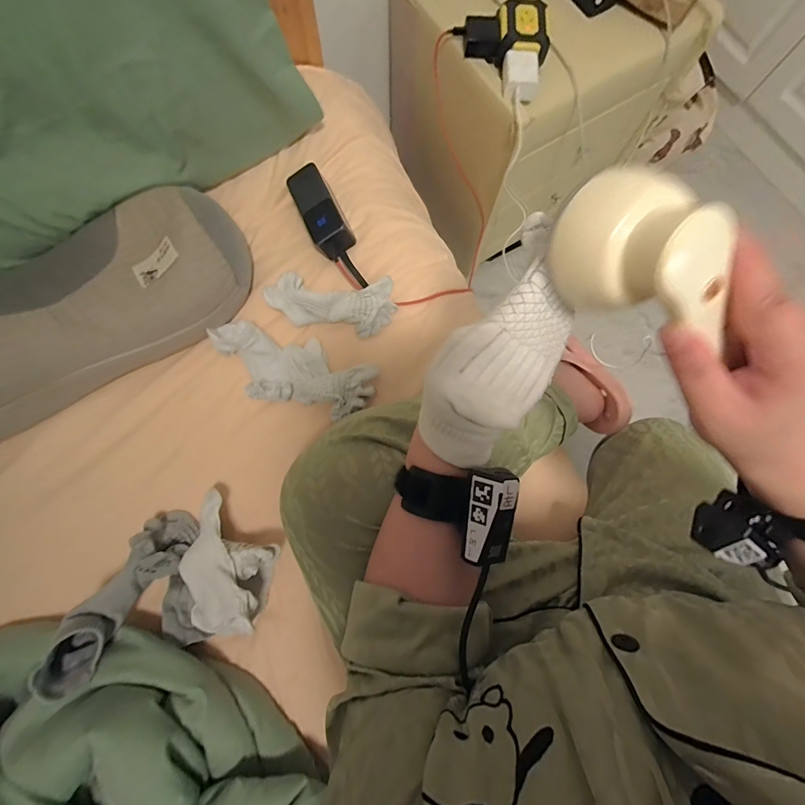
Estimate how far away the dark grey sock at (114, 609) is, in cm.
44.5
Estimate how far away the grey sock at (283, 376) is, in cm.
51.2
